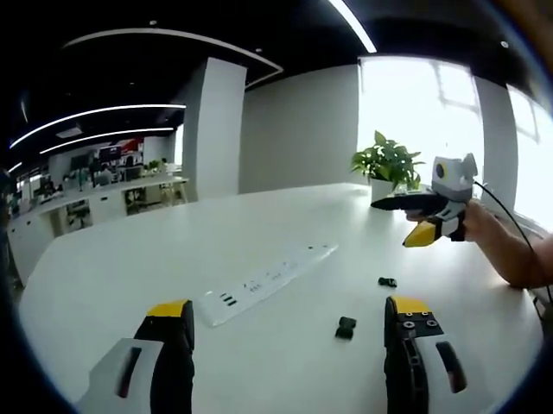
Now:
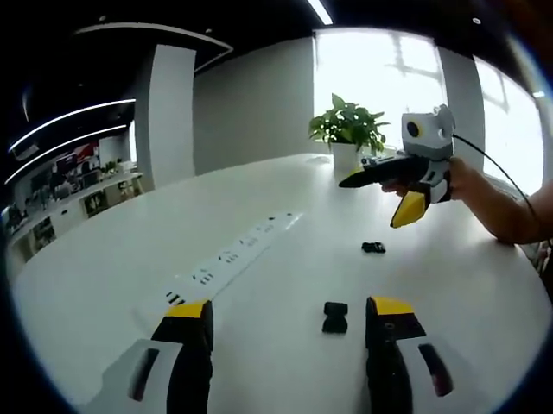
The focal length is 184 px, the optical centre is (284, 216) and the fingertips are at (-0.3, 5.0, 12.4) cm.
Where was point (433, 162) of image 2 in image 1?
[451, 202]
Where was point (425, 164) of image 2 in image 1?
[444, 202]
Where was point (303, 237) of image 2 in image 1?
[329, 270]
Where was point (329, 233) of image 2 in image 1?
[355, 265]
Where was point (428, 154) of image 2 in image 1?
[448, 195]
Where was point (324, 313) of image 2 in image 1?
[339, 325]
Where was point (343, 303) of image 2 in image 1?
[353, 318]
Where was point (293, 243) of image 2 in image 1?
[318, 276]
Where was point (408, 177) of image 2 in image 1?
[429, 211]
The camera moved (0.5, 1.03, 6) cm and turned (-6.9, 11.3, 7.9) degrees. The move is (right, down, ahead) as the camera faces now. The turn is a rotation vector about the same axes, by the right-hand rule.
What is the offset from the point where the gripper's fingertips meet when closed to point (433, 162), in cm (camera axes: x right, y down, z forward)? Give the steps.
Same point in image 1: (451, 202)
Lens distortion: too large to triangulate
Depth by eye: about 17.5 cm
Right of the camera: about 19.6 cm
Down from the camera: about -7.2 cm
From the fingertips = (right, down, depth) - fingertips = (19.6, -7.2, 17.5) - (-0.3, 5.0, 12.4) = (19.9, -12.2, 5.1) cm
Between the fingers? no
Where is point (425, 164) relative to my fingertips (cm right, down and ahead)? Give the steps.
Same point in image 1: (444, 202)
Lens distortion: too large to triangulate
Depth by eye: about 19.4 cm
Right of the camera: about 19.8 cm
Down from the camera: about -7.4 cm
From the fingertips = (right, down, depth) - fingertips = (19.8, -7.4, 19.4) - (-0.3, 5.0, 12.4) = (20.1, -12.4, 7.0) cm
Between the fingers? no
